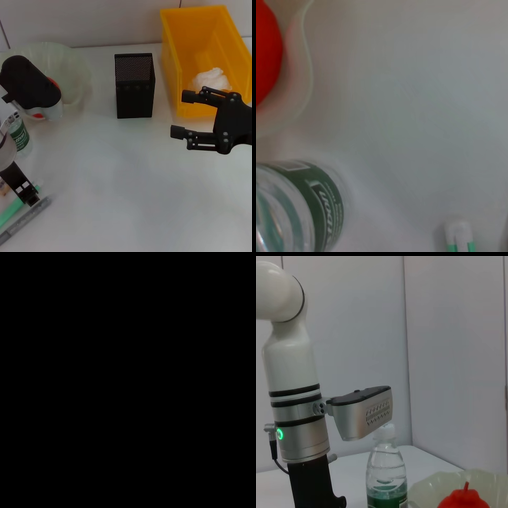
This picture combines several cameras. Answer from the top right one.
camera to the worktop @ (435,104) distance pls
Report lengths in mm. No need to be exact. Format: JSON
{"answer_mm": 200}
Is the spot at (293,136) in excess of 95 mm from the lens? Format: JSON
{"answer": true}
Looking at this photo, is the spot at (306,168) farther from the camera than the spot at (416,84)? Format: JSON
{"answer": false}
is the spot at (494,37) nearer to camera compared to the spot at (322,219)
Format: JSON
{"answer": false}
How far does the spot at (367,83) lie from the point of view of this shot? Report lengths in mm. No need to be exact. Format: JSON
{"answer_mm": 205}
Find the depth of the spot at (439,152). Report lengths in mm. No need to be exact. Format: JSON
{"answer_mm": 197}
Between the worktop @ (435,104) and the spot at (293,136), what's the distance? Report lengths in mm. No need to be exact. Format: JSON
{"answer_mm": 93}
